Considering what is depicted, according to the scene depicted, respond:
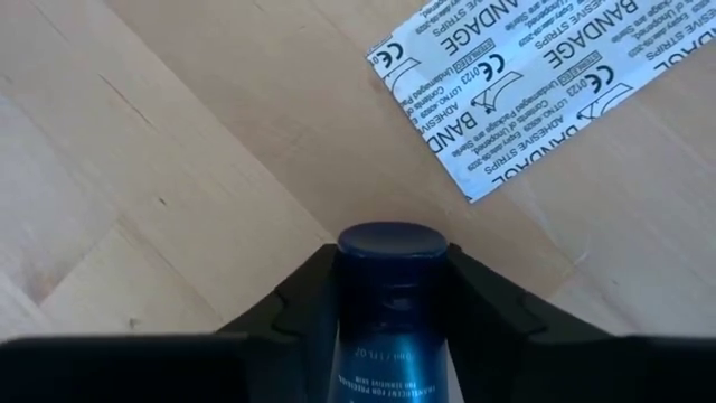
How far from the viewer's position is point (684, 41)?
100mm

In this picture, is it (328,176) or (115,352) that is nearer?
(115,352)

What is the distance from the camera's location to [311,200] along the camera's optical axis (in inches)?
4.54

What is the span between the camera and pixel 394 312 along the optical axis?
0.281ft

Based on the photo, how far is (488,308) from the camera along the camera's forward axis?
7.2 cm

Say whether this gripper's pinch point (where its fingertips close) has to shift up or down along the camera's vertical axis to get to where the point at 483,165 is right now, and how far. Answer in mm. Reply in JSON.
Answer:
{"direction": "up", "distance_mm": 29}

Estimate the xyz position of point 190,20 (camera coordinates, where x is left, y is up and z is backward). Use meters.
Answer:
(0.053, 0.057, -0.116)

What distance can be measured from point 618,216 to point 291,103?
0.340 ft

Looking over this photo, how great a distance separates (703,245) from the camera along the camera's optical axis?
0.103 meters

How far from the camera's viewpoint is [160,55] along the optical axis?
0.118 meters

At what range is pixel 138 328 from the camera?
0.410ft

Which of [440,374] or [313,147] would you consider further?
[313,147]

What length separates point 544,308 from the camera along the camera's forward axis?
0.069m

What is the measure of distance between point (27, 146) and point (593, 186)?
0.607 feet

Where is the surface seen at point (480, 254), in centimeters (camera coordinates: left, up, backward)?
(-3.8, -1.7, -11.1)

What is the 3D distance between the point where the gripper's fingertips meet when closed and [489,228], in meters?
0.031

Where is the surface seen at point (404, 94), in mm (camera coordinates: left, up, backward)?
(-14, 31, -108)

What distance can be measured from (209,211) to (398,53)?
0.078 metres

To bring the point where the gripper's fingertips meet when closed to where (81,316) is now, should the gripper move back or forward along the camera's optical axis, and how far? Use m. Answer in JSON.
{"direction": "forward", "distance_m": 0.018}

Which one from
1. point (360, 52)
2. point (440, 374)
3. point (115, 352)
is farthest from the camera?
point (360, 52)

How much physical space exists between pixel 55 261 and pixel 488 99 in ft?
0.508

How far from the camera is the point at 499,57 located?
10.5 cm

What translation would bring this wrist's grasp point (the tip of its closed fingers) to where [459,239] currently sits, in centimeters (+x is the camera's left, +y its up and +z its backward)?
(-2.1, 0.7, -0.2)

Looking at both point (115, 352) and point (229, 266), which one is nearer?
point (115, 352)

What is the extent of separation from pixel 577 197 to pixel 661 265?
3.1cm

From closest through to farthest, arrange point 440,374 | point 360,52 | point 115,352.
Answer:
point 115,352, point 440,374, point 360,52

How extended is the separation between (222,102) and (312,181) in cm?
3.9
